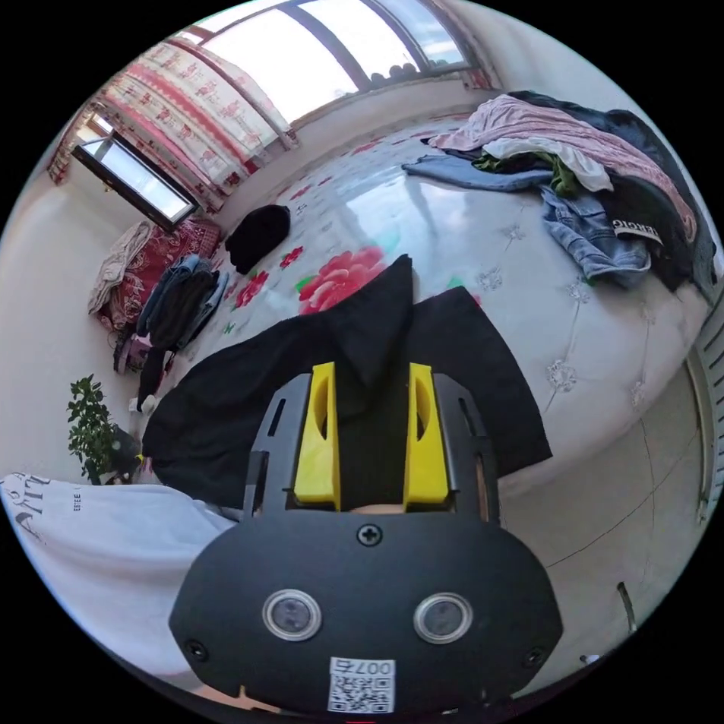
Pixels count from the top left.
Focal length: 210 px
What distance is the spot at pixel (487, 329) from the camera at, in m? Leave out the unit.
0.247
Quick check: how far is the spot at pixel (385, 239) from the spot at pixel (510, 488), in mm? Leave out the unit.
485
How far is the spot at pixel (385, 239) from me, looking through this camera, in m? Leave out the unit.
0.427
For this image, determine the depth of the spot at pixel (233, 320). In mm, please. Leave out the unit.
622
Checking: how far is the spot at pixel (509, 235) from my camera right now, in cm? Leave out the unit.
29.4
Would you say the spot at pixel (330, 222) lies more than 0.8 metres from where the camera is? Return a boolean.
false
